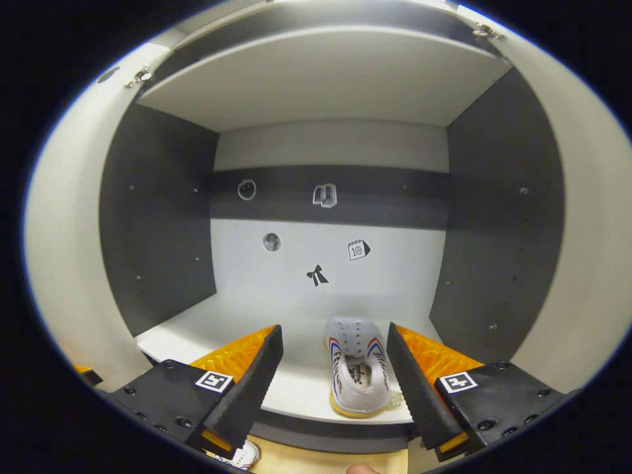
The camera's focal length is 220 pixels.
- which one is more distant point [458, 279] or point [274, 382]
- Point [458, 279]
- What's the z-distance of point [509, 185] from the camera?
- 14.1 cm
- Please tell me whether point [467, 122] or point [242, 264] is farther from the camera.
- Point [242, 264]
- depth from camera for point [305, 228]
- 39.3 cm
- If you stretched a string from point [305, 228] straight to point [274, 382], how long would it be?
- 29.8 cm
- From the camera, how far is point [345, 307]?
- 39.9 cm
